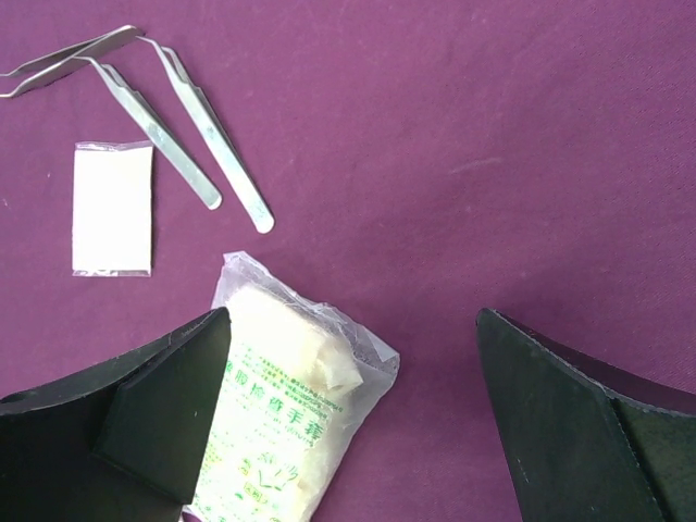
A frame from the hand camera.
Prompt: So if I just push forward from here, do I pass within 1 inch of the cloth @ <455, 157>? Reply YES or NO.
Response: NO

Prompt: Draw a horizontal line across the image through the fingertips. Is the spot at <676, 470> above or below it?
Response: In the image, the spot at <676, 470> is below the fingertips.

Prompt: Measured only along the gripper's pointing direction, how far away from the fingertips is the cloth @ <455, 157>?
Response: Around 2.3 inches to go.

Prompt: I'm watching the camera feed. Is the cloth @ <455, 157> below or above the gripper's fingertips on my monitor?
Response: In the image, the cloth @ <455, 157> is above the gripper's fingertips.

